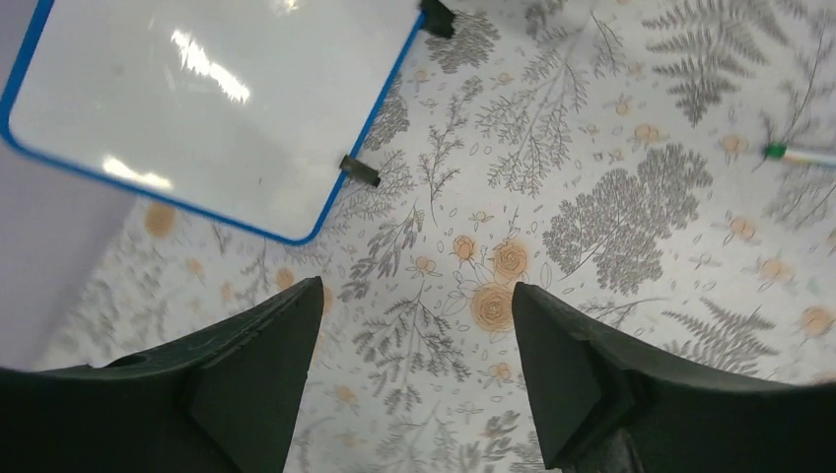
Euclidean distance, fingertips → the floral cloth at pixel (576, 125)? Answer in cm. around 25.1 cm
lateral offset of the marker from the gripper fingers? Answer in cm. 25.4 cm right
How far ahead, along the approach direction, is the marker from the gripper fingers? Answer in cm. around 15.6 cm
